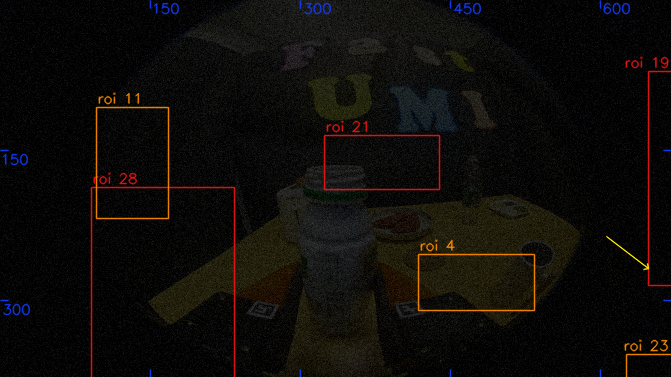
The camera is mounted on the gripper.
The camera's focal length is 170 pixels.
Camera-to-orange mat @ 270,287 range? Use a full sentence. The distance between the lens and the orange mat @ 270,287 is 9.1 cm.
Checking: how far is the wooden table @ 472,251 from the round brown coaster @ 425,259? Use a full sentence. From the wooden table @ 472,251 to the round brown coaster @ 425,259 it is 12.1 cm.
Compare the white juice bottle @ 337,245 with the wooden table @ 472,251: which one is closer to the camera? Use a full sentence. Between the wooden table @ 472,251 and the white juice bottle @ 337,245, the nearer to the camera turns out to be the white juice bottle.
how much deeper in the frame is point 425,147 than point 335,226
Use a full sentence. Seen from the camera, point 425,147 lies further off than point 335,226 by about 61.5 cm.
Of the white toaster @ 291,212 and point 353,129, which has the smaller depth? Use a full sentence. Between point 353,129 and the white toaster @ 291,212, the nearer to the camera turns out to be the white toaster @ 291,212.
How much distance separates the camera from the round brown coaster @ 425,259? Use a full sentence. Along the camera's viewing axis, the round brown coaster @ 425,259 is 30.4 cm out.
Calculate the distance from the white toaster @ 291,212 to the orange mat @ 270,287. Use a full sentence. The actual distance between the white toaster @ 291,212 and the orange mat @ 270,287 is close to 32.3 cm.
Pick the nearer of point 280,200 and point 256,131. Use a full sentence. In the depth comparison of point 280,200 and point 256,131, the closer one is point 280,200.
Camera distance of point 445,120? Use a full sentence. By my estimate, point 445,120 is 67.0 cm from the camera.
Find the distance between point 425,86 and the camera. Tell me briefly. The photo places point 425,86 at a depth of 64.2 cm.
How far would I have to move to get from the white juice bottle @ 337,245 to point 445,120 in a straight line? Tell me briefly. The white juice bottle @ 337,245 and point 445,120 are 90.9 cm apart.
